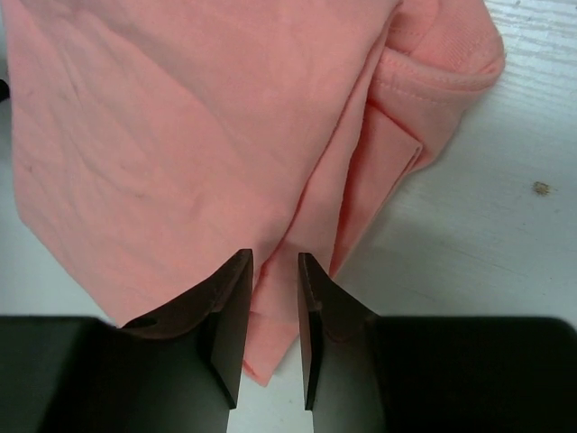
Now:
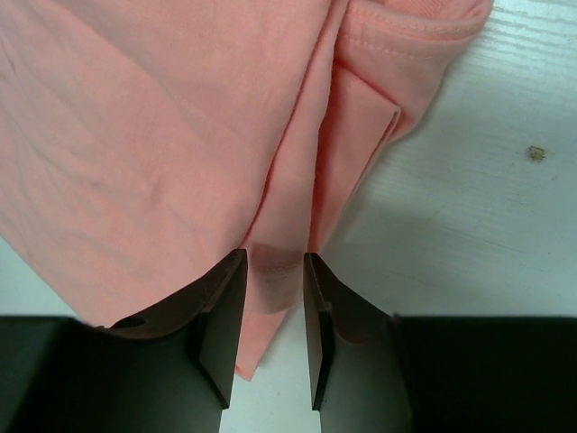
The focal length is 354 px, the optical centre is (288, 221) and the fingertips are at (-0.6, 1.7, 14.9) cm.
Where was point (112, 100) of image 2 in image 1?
[166, 124]
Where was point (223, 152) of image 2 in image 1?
[261, 174]
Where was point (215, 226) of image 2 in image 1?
[248, 239]
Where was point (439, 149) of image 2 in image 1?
[454, 181]
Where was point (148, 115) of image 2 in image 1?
[197, 139]
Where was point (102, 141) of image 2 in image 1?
[151, 158]
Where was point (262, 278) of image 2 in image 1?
[288, 288]
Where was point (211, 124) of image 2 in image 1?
[254, 150]
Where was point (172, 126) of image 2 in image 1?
[216, 149]
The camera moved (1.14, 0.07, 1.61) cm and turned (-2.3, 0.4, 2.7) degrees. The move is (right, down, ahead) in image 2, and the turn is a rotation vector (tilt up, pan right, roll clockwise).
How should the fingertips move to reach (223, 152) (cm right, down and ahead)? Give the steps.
Same point in image 1: (261, 174)
Lens distortion: small
Without the rotation = (261, 174) rotated by (2.3, -0.4, -2.7) degrees = (256, 161)
Shift in x = 256 − 223 = 33 px
Pixels from centre = 256 − 288 = -32 px
Depth = (focal length × move right − pixels from centre × move ahead) / shift = (354 × 1.14 − (-32) × 1.61) / 33 = (403.56 − (-51.52)) / 33 = 455.08 / 33 = 13.8 cm
Right of the camera = (x − centre x) × depth / focal length = (223 − 288) × 13.8 / 354 = -2.5 cm
Down from the camera = (y − centre y) × depth / focal length = (152 − 221) × 13.8 / 354 = -2.7 cm
Offset = (right, down, depth) − fingertips = (-2.5, -2.7, 13.8) − (-0.6, 1.7, 14.9) = (-1.9, -4.4, -1.1) cm
Would closing now pinch that exact spot? no
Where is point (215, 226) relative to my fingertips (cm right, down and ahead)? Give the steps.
Same point in image 1: (248, 239)
Lens distortion: small
Without the rotation = (248, 239) rotated by (2.3, -0.4, -2.7) degrees = (246, 227)
Shift in x = 246 − 215 = 31 px
Pixels from centre = 246 − 288 = -42 px
Depth = (focal length × move right − pixels from centre × move ahead) / shift = (354 × 1.14 − (-42) × 1.61) / 31 = (403.56 − (-67.62)) / 31 = 471.18 / 31 = 15.2 cm
Right of the camera = (x − centre x) × depth / focal length = (215 − 288) × 15.2 / 354 = -3.1 cm
Down from the camera = (y − centre y) × depth / focal length = (226 − 221) × 15.2 / 354 = 0.2 cm
Offset = (right, down, depth) − fingertips = (-3.1, 0.2, 15.2) − (-0.6, 1.7, 14.9) = (-2.5, -1.5, 0.3) cm
Would closing now pinch that exact spot? maybe
